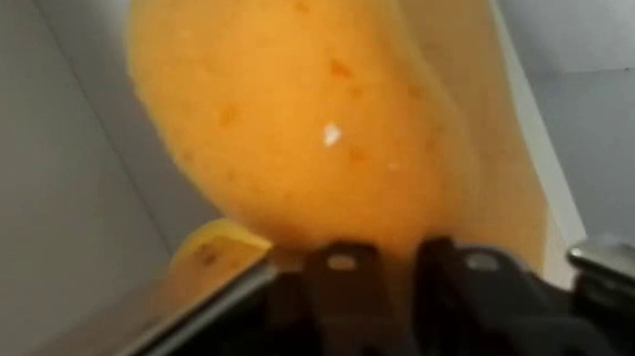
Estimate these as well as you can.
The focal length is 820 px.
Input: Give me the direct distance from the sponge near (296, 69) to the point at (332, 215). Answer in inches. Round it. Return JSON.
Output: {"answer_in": 1}
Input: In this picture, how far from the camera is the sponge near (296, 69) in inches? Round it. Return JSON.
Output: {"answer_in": 6}
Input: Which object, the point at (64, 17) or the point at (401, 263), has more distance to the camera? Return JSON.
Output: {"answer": "point at (64, 17)"}
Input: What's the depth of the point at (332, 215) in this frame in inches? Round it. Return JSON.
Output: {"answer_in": 6}
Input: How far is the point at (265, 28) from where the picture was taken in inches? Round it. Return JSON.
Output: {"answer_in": 6}
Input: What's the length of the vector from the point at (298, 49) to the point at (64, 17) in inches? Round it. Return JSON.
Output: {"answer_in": 11}
